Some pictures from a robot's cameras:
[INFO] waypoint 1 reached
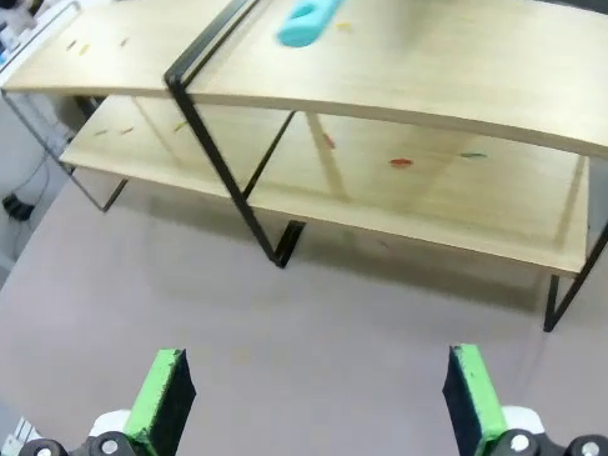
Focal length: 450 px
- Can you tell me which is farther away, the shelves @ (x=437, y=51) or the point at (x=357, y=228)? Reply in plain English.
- Of the two, the shelves @ (x=437, y=51) and the point at (x=357, y=228), the farther is the point at (x=357, y=228).
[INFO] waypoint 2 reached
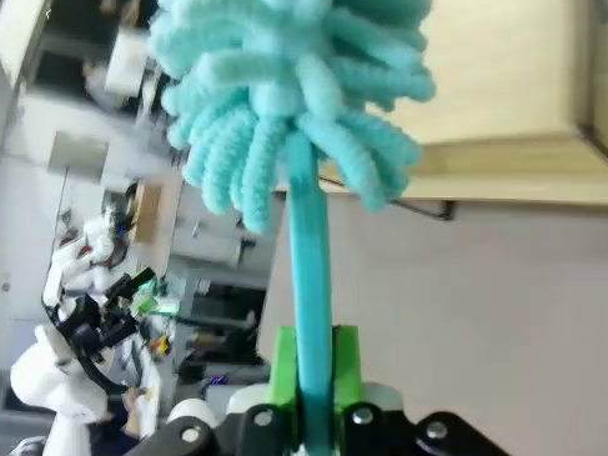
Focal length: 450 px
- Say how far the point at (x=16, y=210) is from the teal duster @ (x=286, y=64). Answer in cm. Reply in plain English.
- From the point at (x=16, y=210) to the teal duster @ (x=286, y=64) it is 624.4 centimeters.
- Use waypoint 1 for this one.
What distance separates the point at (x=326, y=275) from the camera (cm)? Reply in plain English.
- Judging by eye, the point at (x=326, y=275) is 65.4 centimeters from the camera.
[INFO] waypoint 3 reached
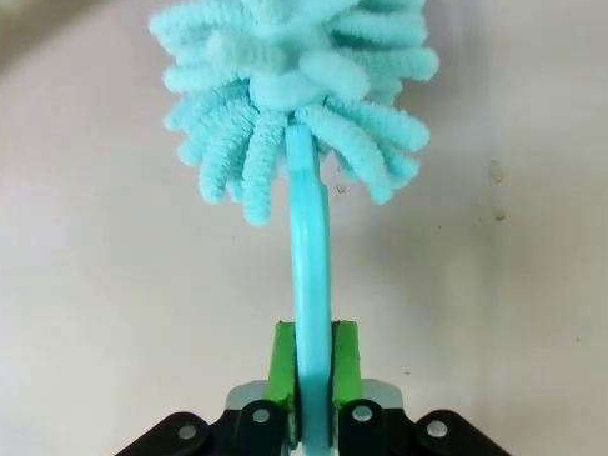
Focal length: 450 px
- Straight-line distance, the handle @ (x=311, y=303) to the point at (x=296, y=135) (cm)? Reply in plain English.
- The direct distance between the handle @ (x=311, y=303) and the point at (x=296, y=135) works out to 4.1 centimeters.
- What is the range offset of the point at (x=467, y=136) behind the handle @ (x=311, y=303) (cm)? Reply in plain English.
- With the handle @ (x=311, y=303) set to zero depth, the point at (x=467, y=136) sits at 9.2 centimeters.
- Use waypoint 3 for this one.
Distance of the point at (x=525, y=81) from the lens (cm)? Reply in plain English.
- The point at (x=525, y=81) has a depth from the camera of 18.8 centimeters.
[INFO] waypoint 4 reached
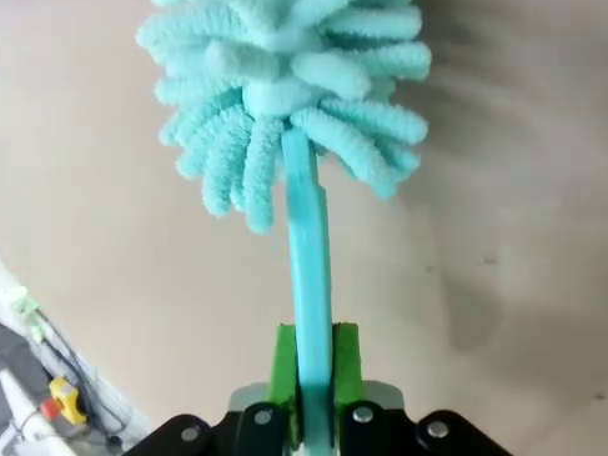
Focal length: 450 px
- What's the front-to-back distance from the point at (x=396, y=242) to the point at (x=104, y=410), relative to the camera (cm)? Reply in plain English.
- Along the optical axis, the point at (x=104, y=410) lies beyond the point at (x=396, y=242) by 58.6 centimeters.
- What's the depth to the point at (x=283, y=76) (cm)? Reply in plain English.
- The distance between the lens and the point at (x=283, y=76) is 10.0 centimeters.
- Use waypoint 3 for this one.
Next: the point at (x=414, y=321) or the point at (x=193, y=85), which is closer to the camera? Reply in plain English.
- Depth-wise, of the point at (x=414, y=321) and the point at (x=193, y=85), the nearer is the point at (x=193, y=85).
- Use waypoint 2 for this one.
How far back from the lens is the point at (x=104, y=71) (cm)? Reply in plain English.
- The image puts the point at (x=104, y=71) at a depth of 487.6 centimeters.
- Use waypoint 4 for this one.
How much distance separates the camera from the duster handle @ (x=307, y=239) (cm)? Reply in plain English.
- From the lens, the duster handle @ (x=307, y=239) is about 10.8 centimeters away.
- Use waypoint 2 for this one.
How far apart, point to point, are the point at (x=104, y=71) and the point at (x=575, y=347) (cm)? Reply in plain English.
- The segment joining the point at (x=104, y=71) and the point at (x=575, y=347) has a length of 557.1 centimeters.
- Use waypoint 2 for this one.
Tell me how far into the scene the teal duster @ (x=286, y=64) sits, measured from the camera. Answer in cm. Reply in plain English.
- Relative to the camera, the teal duster @ (x=286, y=64) sits at a depth of 9.5 centimeters.
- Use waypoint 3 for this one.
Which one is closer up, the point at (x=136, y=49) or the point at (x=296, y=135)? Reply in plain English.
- Between the point at (x=136, y=49) and the point at (x=296, y=135), the one more in the foreground is the point at (x=296, y=135).
